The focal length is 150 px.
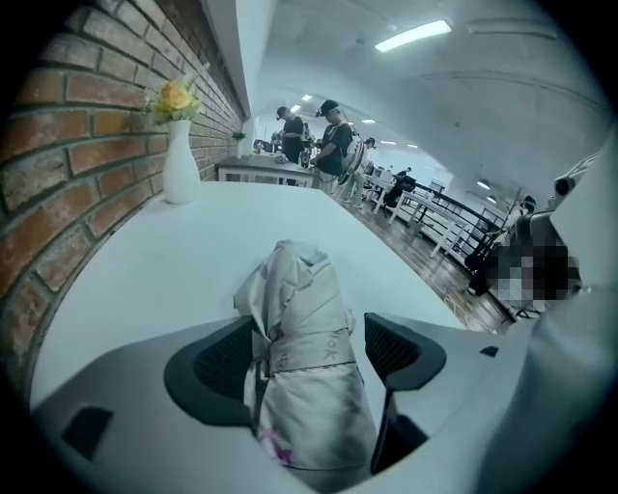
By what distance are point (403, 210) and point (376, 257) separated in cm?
380.5

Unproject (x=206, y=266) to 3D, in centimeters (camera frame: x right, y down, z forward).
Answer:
(-13.9, 2.7, 17.0)

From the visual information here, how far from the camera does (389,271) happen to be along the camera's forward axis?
0.777 feet

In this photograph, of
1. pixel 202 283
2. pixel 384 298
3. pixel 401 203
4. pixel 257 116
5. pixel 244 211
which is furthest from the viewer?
pixel 401 203

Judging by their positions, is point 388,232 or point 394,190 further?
point 394,190

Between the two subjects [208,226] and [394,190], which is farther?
[394,190]

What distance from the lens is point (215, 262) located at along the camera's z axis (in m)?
0.180

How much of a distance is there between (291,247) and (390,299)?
15.8 cm

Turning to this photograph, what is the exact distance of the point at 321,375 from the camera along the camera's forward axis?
64 mm

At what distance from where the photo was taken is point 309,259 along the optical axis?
5.34 inches

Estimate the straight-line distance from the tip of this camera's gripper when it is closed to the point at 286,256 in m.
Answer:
0.056

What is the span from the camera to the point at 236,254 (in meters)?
0.202

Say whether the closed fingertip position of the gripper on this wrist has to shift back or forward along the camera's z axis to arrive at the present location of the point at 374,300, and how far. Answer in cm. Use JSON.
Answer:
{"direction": "forward", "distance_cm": 6.9}

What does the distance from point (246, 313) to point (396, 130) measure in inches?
181.98

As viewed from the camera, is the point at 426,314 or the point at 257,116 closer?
the point at 426,314

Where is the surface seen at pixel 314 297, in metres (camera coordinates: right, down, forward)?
(0.003, 0.037, 0.101)

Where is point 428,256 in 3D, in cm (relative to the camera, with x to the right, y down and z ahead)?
(195.8, 16.3, 202.9)

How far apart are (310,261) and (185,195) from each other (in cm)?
37.5

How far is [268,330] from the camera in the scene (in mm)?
82

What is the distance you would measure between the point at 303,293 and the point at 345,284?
10.9cm

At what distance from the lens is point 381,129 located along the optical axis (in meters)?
2.982

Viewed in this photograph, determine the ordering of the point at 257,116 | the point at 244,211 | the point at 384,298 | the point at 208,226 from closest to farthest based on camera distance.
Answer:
the point at 384,298
the point at 208,226
the point at 244,211
the point at 257,116

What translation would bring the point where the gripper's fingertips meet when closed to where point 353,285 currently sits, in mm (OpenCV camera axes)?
(54, 1, 87)

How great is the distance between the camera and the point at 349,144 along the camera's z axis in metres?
1.337

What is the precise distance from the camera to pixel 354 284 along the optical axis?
0.653 ft

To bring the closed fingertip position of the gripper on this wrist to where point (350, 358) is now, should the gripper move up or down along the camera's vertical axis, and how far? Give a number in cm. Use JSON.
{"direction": "down", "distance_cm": 2.1}

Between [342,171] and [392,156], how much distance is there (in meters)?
3.420
